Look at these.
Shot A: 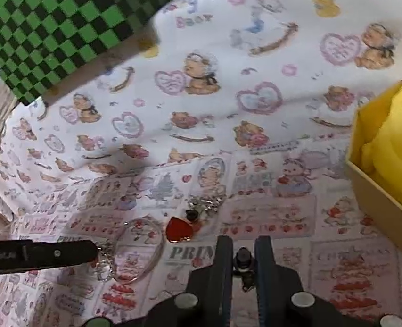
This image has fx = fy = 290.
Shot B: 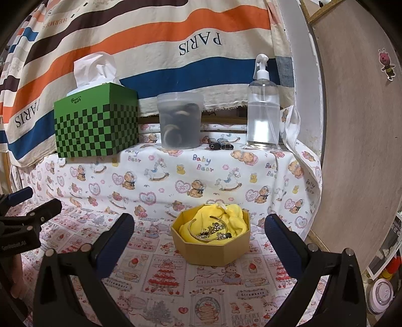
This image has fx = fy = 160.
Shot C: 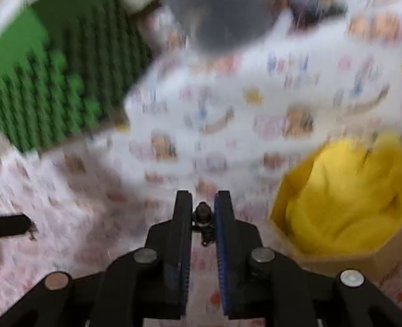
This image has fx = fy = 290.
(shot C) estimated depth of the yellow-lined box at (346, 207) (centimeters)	21.2
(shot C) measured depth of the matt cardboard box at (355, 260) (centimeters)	15.3
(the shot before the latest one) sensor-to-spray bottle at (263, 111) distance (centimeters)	27.9
